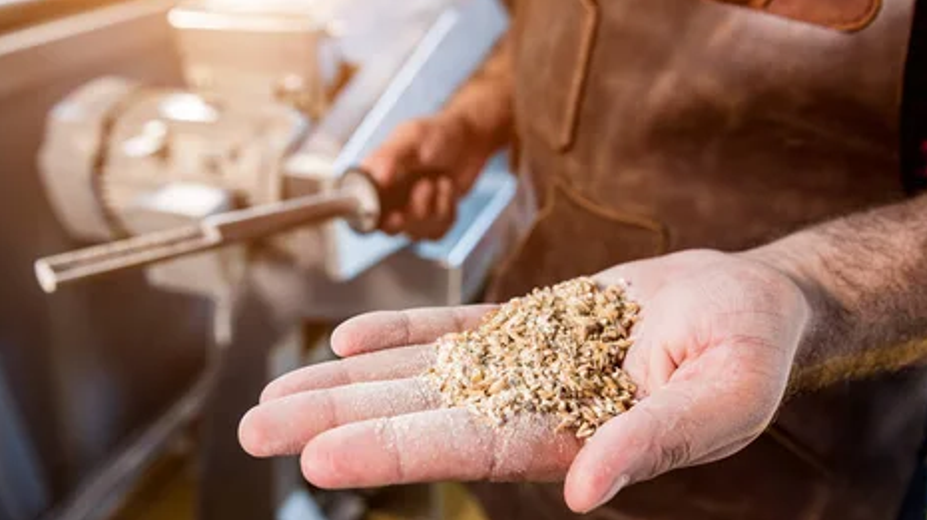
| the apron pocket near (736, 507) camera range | 46.9 centimeters |
